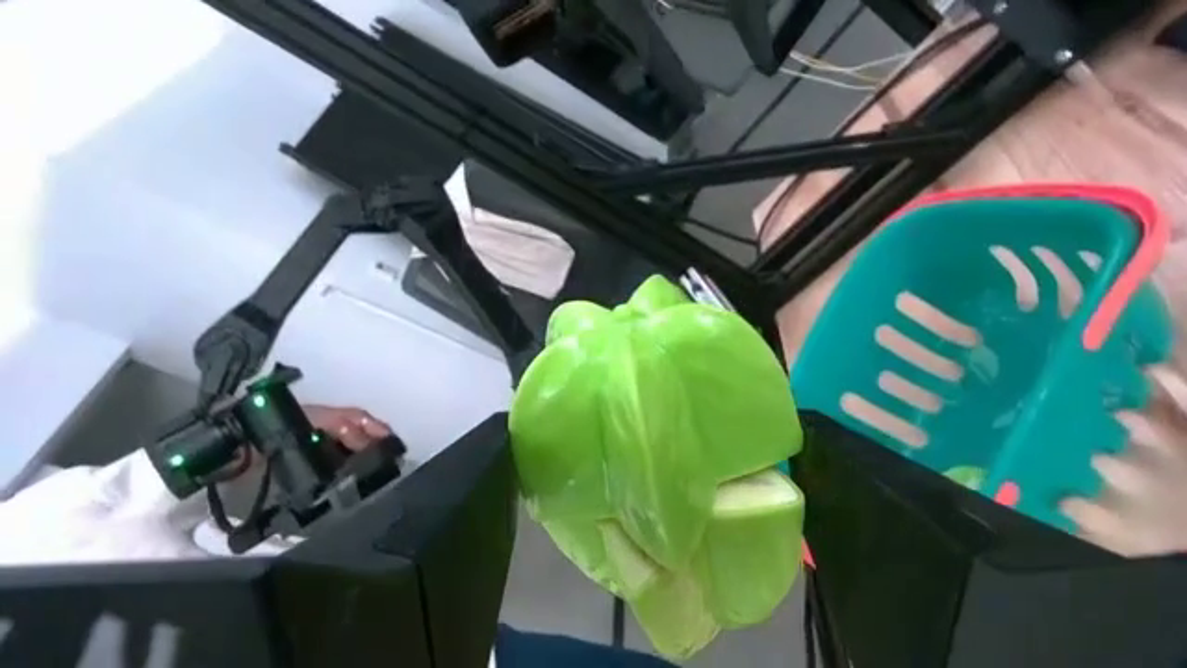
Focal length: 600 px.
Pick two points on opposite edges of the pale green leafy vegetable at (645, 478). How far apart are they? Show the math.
Physical size: about 5.0 cm
Edges: (565, 556), (774, 356)
Size in the image = sqrt((774 - 565)^2 + (556 - 356)^2) = 289 px
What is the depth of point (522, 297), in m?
1.874
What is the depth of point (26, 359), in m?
2.887
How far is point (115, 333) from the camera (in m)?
3.043
